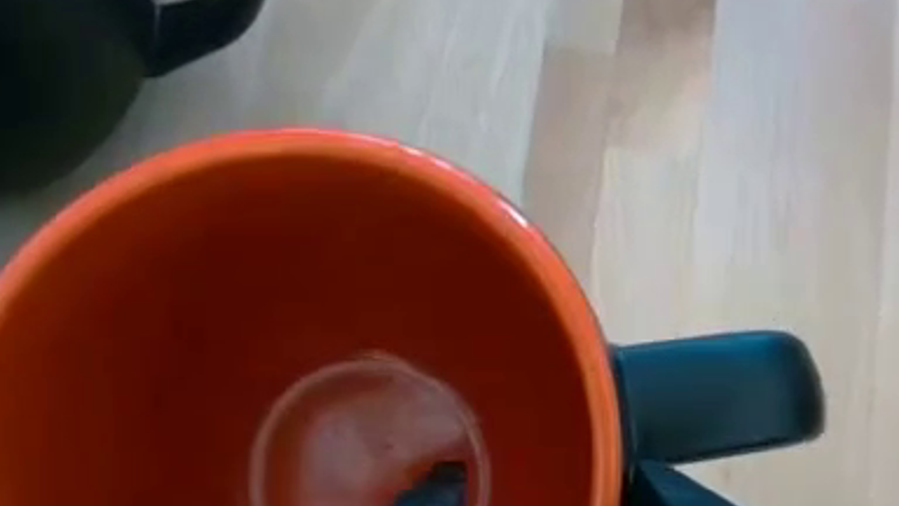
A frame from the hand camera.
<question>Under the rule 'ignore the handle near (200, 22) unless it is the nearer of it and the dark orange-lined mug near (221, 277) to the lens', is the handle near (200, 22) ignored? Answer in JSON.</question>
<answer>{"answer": "yes"}</answer>
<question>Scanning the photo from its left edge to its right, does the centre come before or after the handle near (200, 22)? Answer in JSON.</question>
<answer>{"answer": "after"}</answer>
